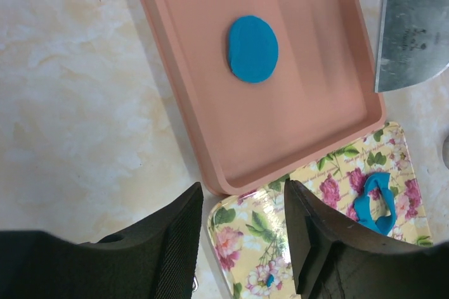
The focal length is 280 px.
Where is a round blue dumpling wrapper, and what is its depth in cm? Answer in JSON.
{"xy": [253, 44], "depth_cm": 27.9}
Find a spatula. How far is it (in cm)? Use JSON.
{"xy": [428, 31], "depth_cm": 23.2}
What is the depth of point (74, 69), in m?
0.23
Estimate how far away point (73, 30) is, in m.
0.23
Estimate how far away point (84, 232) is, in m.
0.23
